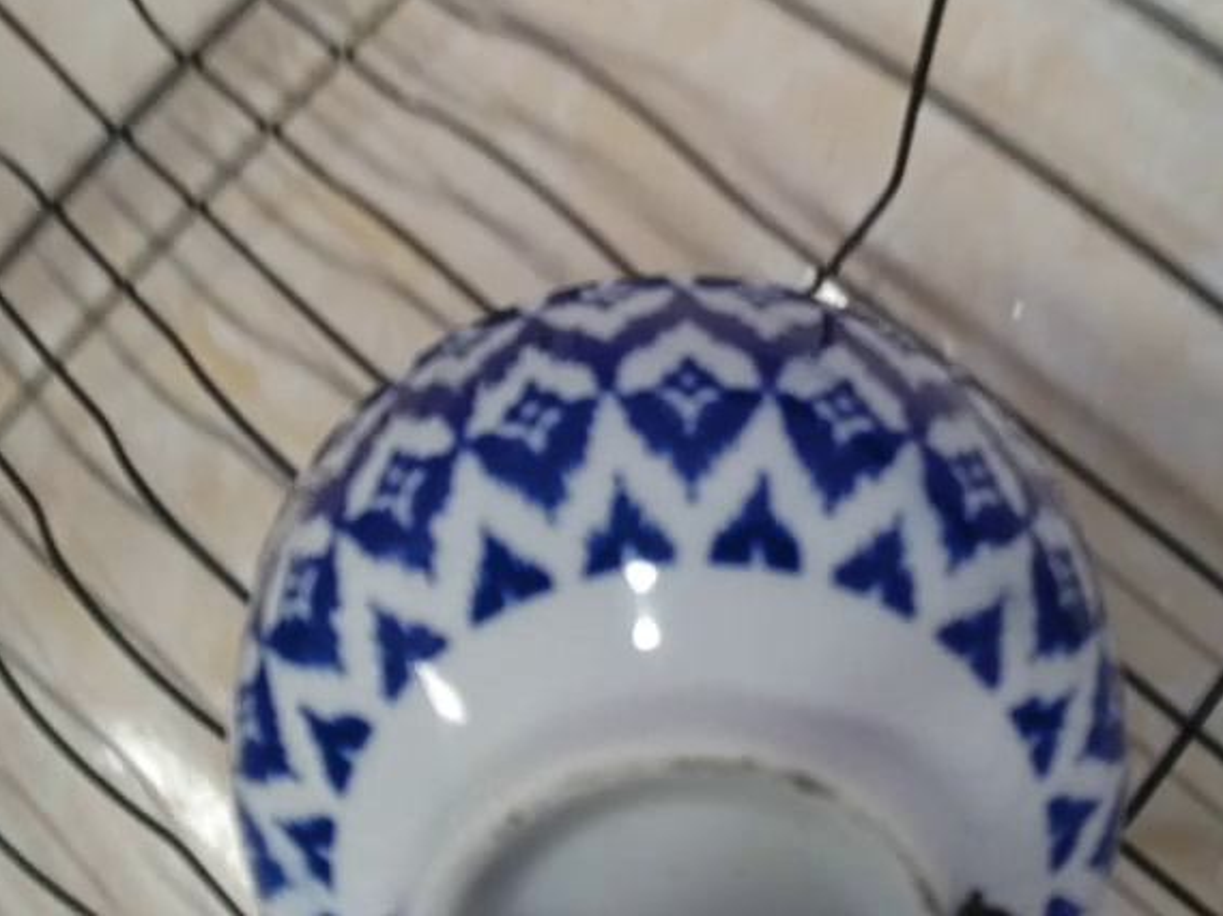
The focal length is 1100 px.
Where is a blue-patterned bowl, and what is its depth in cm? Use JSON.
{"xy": [680, 603], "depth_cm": 9.1}
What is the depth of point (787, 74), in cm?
27.3
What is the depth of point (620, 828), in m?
0.08
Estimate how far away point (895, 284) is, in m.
0.25
